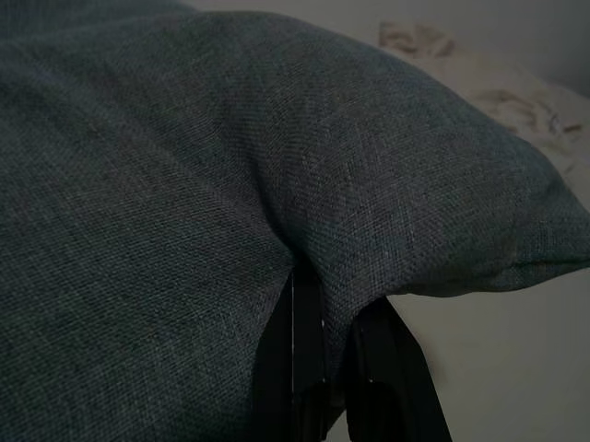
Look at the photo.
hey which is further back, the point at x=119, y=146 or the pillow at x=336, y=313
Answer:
The point at x=119, y=146, by depth.
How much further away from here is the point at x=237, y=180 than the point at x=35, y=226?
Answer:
2.4 cm farther.
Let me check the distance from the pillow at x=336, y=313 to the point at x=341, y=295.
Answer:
Roughly 0.4 cm in a straight line.
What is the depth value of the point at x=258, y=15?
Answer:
It's about 11.7 cm away.
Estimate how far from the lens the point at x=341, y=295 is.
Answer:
The point at x=341, y=295 sits about 7.7 cm away.
